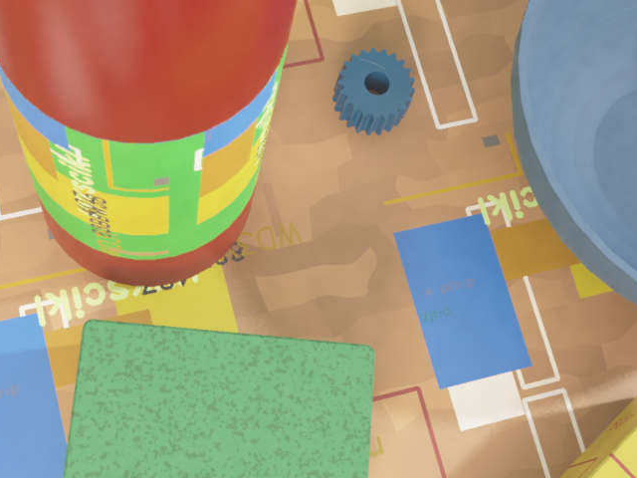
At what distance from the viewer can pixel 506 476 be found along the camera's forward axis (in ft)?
1.52

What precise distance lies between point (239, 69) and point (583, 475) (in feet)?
0.73

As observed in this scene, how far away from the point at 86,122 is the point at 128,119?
0.01 meters

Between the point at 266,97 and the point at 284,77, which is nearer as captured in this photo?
the point at 266,97

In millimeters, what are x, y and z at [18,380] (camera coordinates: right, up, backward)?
(-117, -55, -449)

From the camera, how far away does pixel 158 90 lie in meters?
0.29

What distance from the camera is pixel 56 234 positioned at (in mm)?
453

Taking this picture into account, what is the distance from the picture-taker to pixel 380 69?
0.49 meters

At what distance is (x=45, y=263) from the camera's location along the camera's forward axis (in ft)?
1.52

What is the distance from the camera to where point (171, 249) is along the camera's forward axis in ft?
1.38

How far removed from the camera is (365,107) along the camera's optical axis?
1.582 feet

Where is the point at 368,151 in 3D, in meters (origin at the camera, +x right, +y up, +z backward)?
(0.022, 0.037, -0.496)

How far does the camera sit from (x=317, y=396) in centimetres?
42.2

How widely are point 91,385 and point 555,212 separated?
18.0 centimetres

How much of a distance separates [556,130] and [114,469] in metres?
0.23

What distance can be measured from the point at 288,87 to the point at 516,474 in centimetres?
18.9

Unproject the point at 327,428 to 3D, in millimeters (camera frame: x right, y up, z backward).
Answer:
(3, -69, -419)

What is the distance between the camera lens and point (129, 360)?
0.42 metres

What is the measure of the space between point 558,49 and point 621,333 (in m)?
0.12
